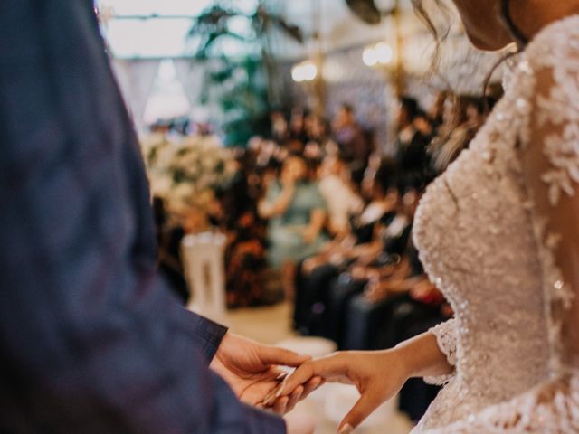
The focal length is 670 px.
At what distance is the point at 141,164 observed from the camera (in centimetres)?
64

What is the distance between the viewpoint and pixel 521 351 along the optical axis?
41.5 inches

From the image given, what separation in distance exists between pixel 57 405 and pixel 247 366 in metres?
0.66

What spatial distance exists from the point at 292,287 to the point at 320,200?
835mm

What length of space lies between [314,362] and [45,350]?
30.0 inches

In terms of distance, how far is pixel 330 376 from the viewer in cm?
124

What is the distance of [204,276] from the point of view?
16.0ft

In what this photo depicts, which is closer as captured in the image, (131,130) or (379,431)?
(131,130)

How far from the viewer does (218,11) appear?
18.5 ft

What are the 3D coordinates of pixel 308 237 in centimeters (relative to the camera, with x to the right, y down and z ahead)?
(16, 17, 570)

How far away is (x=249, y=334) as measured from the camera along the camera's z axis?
536 centimetres

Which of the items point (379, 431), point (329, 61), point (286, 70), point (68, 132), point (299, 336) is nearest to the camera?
point (68, 132)

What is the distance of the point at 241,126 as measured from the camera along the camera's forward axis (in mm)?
9062

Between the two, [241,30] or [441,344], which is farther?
[241,30]

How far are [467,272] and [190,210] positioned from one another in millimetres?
3472

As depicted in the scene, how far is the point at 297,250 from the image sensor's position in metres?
5.78

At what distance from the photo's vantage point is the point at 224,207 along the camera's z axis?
5922 mm

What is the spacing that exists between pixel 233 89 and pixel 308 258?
4094 millimetres

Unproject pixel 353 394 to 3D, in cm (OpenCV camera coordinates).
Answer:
(29, 82, 310)

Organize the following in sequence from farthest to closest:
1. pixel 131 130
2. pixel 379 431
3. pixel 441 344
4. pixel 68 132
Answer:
pixel 379 431 > pixel 441 344 > pixel 131 130 > pixel 68 132

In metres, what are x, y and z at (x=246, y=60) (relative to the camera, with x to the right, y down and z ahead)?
(-0.58, -2.12, 9.08)

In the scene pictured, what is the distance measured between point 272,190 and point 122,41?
5.80 m

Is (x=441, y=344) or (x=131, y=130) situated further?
(x=441, y=344)
